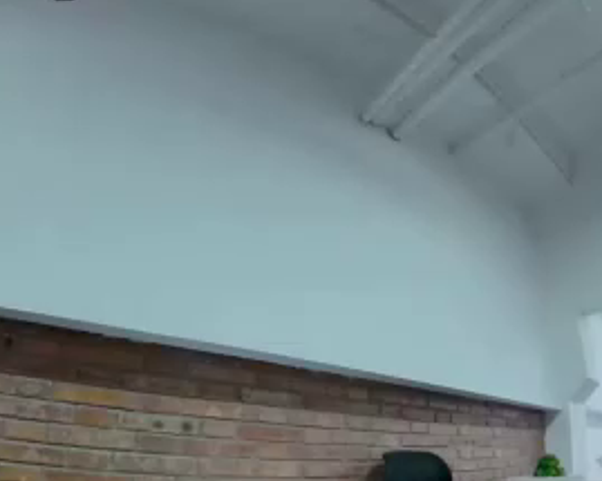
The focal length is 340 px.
Prompt: Is the camera more than 88 centimetres away from point (359, 139)? Yes or no?
Response: yes

Prompt: Ranking point (410, 220) and point (191, 229) by distance from the camera, which comes out farther?
Response: point (410, 220)

Prompt: which is deeper point (287, 359) or point (368, 376)
Response: point (368, 376)

Prompt: What's the depth to point (403, 153)? Say it as you would aloud.
Response: two hundred four centimetres

Prompt: Find the depth of point (312, 197). Say it as you would aloud.
Response: one hundred thirty-eight centimetres

